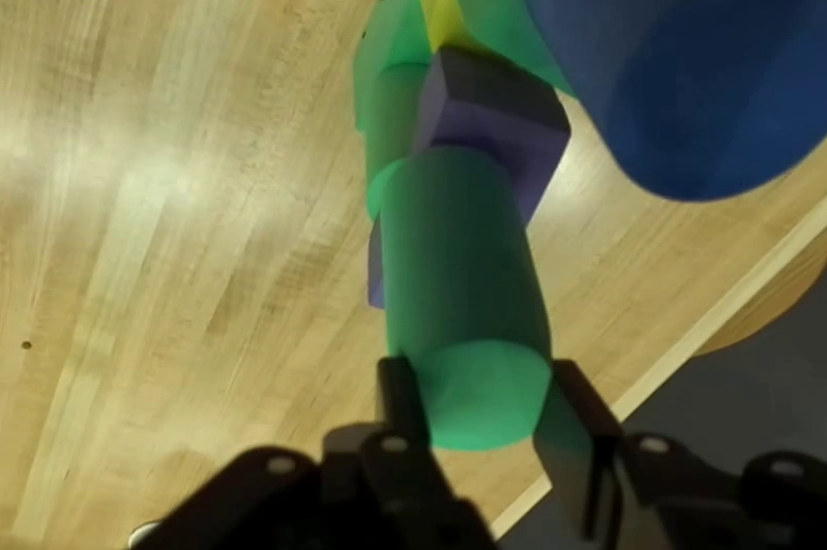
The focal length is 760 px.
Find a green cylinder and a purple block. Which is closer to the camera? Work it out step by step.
Green cylinder: pixel (466, 311), depth ≈ 15.6 cm
Purple block: pixel (490, 108), depth ≈ 20.2 cm
Compare the depths: 15.6 < 20.2
Closer to the camera: green cylinder
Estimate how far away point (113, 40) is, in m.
0.384
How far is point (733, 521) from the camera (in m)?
0.099
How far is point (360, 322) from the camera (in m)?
0.503
